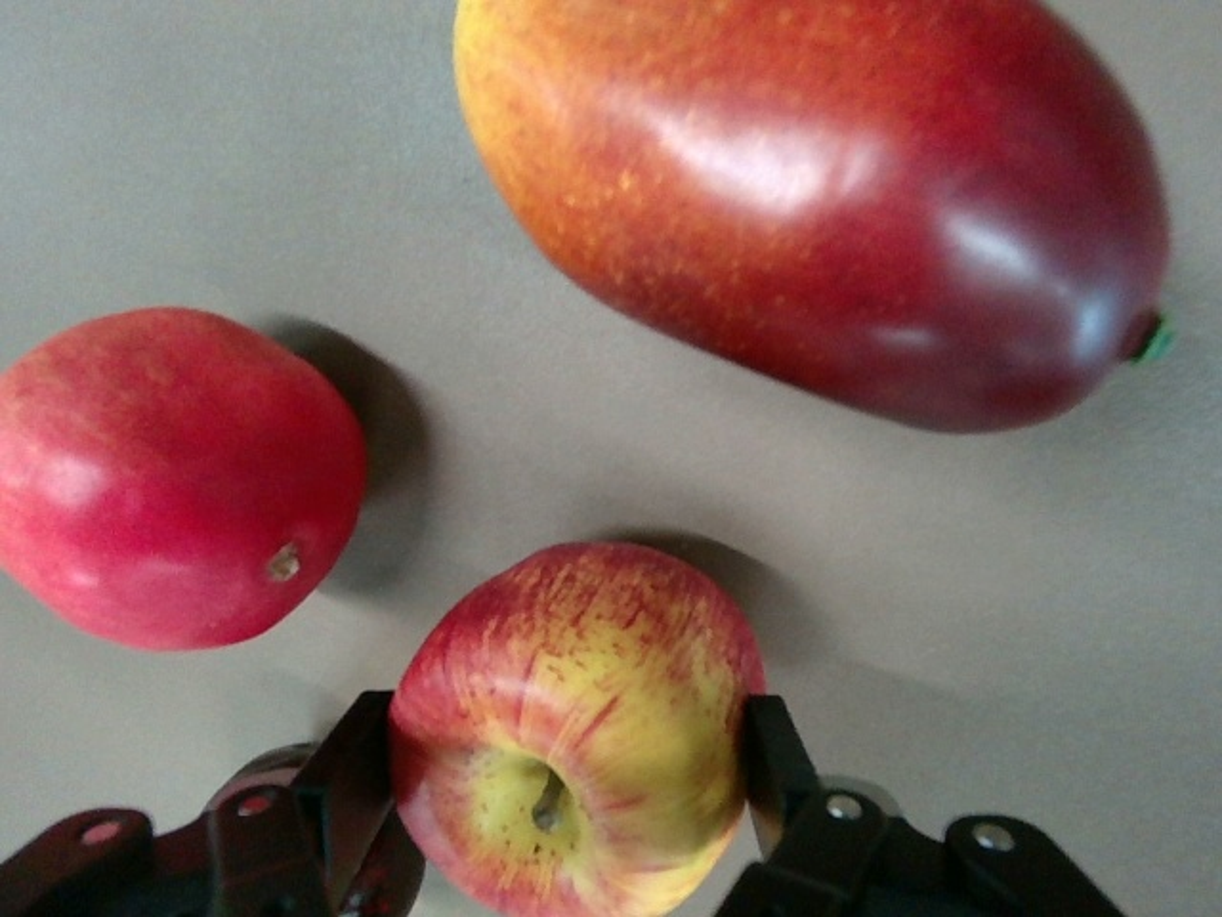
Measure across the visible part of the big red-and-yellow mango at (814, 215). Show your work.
True size ≈ 9.6 cm
Edge pixels: (516, 215), (1167, 215)
Size in pixels = 1167 − 516 = 651 px
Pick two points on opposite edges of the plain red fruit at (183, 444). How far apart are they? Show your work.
True size ≈ 7.4 cm
Edge pixels: (183, 310), (183, 648)
Size in pixels = 648 − 310 = 338 px
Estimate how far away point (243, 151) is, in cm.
18.6
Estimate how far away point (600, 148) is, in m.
0.107
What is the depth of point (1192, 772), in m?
0.152
